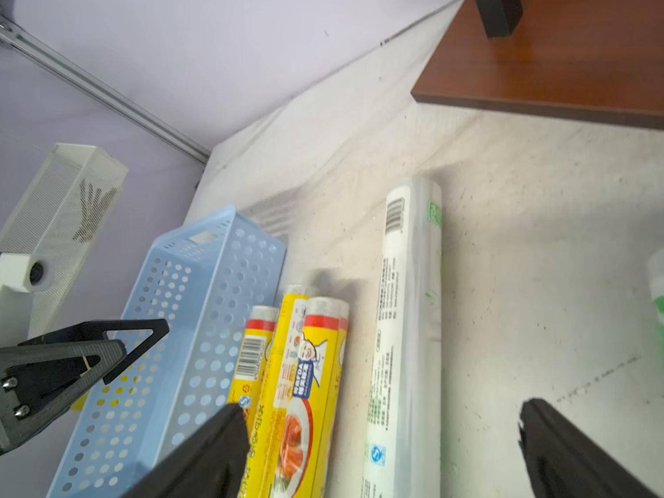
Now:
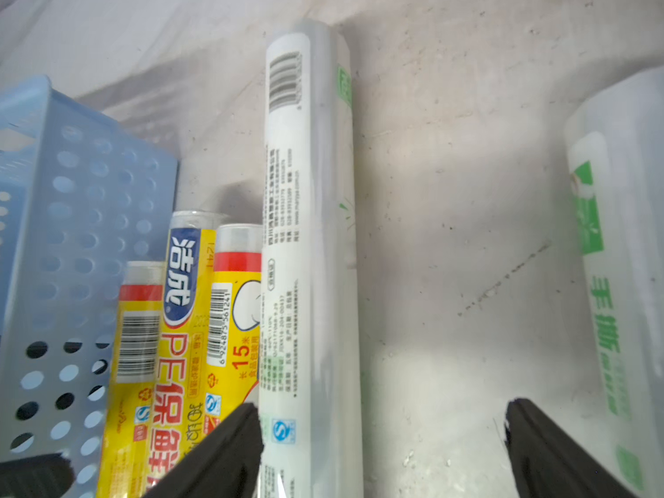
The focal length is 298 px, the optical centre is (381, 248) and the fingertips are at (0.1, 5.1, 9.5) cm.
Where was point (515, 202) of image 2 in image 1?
[604, 315]
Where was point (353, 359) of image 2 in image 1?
[434, 414]
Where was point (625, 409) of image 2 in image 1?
out of view
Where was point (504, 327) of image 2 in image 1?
[593, 424]
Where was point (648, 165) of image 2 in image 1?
out of view
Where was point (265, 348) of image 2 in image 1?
[371, 392]
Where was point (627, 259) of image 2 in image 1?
out of view
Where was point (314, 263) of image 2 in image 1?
[406, 335]
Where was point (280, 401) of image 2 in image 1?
[377, 431]
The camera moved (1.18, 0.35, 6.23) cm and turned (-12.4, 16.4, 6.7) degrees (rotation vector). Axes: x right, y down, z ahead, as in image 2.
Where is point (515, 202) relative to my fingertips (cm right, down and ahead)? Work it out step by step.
Same point in image 1: (604, 315)
Lens distortion: small, but non-square pixels can throw off triangulation
Estimated depth ≈ 14.7 cm
Right of the camera ≈ 6.6 cm
Down from the camera ≈ -2.1 cm
Offset = (right, down, depth) - fingertips = (6.6, -2.1, 14.7) - (0.1, 5.1, 9.5) = (6.5, -7.2, 5.2) cm
Would closing now pinch that exact spot? no
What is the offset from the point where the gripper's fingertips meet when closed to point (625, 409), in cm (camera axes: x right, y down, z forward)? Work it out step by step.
Same point in image 1: out of view, so can't triangulate
Estimated depth ≈ 10.0 cm
Right of the camera ≈ 8.2 cm
Down from the camera ≈ 5.1 cm
Offset = (right, down, depth) - fingertips = (8.2, 5.1, 10.0) - (0.1, 5.1, 9.5) = (8.1, 0.0, 0.5) cm
Would closing now pinch that exact spot? no
